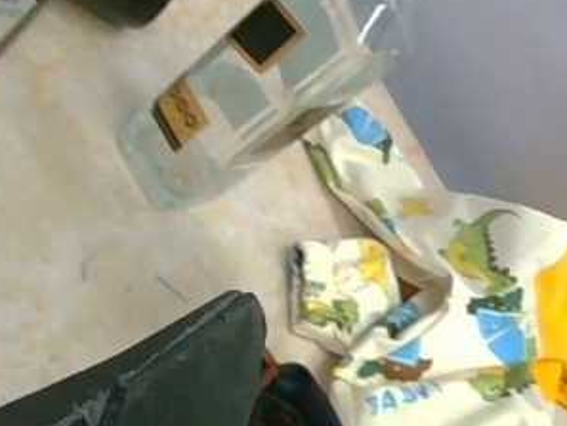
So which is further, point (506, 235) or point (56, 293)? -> point (506, 235)
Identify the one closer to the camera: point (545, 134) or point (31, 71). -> point (31, 71)
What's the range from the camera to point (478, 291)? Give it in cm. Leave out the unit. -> 64
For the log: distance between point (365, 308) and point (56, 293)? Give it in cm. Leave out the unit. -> 22
